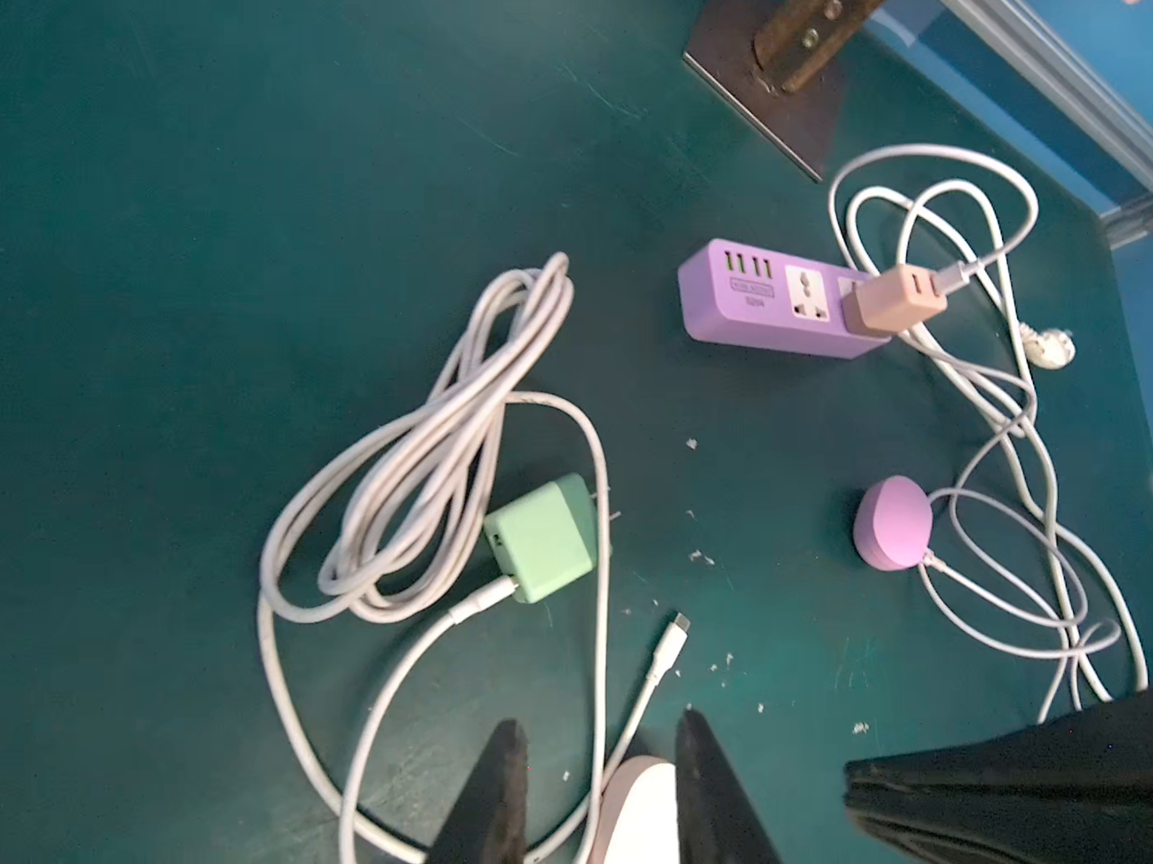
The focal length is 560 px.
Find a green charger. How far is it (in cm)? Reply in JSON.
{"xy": [541, 532], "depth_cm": 23.8}
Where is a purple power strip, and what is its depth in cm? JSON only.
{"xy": [764, 299], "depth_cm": 32.9}
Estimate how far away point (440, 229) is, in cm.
27.8
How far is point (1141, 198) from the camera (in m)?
0.671
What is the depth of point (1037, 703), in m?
0.405
